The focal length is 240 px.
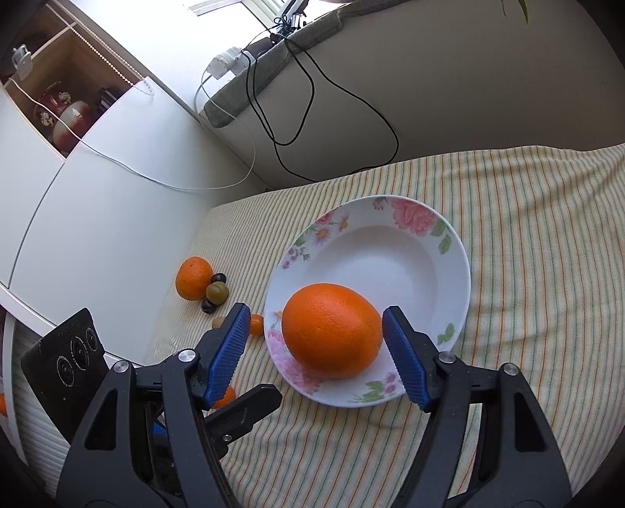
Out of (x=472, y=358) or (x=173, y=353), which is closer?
(x=472, y=358)

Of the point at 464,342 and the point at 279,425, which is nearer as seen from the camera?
the point at 464,342

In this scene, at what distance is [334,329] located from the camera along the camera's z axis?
0.134 meters

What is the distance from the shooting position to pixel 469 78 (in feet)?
0.819

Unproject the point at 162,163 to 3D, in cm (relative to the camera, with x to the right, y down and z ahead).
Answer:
(-36.5, -20.0, 47.4)

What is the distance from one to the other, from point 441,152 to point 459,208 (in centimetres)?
29.6

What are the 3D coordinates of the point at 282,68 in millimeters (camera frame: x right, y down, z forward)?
(-57, -326, 350)

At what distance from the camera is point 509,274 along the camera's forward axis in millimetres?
135

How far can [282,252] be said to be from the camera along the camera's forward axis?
0.996 feet

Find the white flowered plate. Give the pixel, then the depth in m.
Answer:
[455,250], 0.145 m

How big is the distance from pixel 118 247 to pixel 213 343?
0.502 meters

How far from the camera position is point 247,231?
38.5 centimetres

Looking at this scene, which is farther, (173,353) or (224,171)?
(224,171)

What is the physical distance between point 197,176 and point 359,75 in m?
0.452

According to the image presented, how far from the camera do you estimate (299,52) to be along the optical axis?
310 mm

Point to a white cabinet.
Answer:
(98, 203)

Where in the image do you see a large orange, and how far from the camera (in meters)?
(331, 325), 0.136 meters

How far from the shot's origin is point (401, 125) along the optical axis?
0.393m

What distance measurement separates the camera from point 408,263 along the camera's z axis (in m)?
0.185

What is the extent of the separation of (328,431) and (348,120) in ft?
1.589
